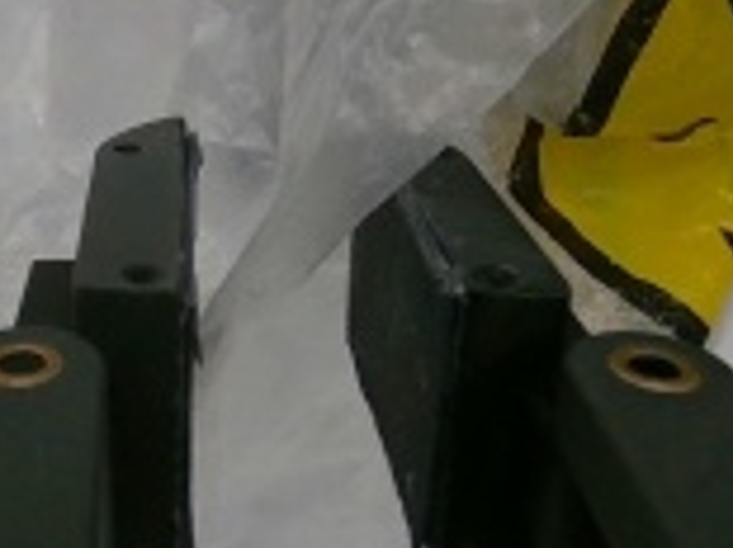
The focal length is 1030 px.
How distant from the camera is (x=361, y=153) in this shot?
0.095m

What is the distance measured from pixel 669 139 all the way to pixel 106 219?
0.131 metres

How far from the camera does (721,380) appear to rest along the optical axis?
0.078 m

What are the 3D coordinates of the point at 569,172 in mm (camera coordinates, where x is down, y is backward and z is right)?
(-18, -185, 34)

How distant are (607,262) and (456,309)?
107 mm

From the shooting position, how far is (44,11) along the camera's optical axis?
0.161 m

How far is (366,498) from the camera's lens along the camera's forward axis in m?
0.152

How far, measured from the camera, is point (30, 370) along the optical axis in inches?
2.81

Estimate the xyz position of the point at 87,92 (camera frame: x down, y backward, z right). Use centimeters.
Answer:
(-2.9, -15.9, -4.5)

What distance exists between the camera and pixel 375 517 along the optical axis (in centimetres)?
15.2

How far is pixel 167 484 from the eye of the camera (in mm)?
80

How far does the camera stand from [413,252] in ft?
0.290

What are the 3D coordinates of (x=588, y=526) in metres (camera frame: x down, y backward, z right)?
(0.017, -0.077, 0.015)

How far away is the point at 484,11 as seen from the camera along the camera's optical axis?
9.2 cm
